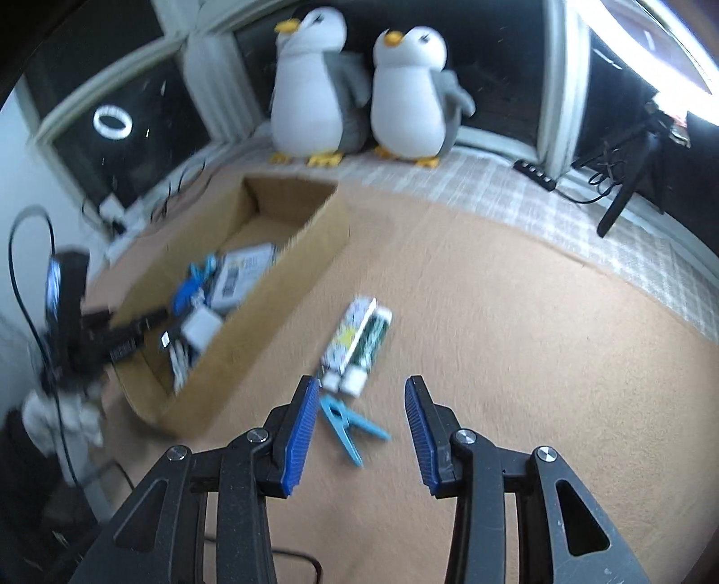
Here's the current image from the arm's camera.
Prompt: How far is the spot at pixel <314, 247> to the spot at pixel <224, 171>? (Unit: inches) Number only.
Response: 16.7

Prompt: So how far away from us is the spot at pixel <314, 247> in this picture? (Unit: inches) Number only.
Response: 9.1

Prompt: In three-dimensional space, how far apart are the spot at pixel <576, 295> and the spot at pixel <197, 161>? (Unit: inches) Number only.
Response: 31.5

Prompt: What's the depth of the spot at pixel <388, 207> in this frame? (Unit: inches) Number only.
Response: 12.0

